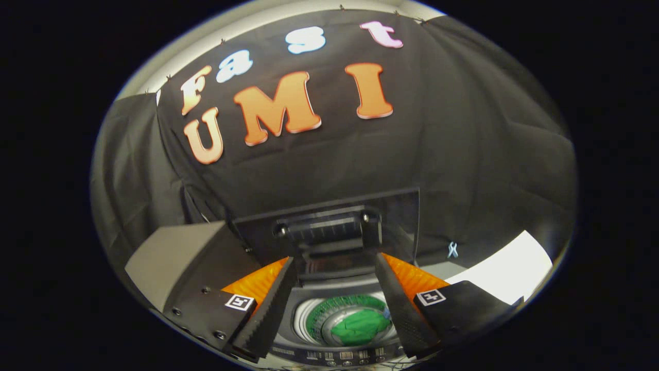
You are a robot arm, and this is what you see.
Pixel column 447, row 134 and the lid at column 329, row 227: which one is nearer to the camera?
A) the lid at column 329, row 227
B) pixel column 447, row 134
A)

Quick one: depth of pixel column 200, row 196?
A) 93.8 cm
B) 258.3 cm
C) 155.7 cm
A)

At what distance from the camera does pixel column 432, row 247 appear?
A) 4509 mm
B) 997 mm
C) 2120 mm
B)

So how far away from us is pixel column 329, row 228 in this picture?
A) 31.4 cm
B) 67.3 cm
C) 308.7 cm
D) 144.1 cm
A)

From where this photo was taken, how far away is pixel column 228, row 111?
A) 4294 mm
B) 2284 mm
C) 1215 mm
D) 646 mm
D)

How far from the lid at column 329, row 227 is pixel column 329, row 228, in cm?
0.1 cm

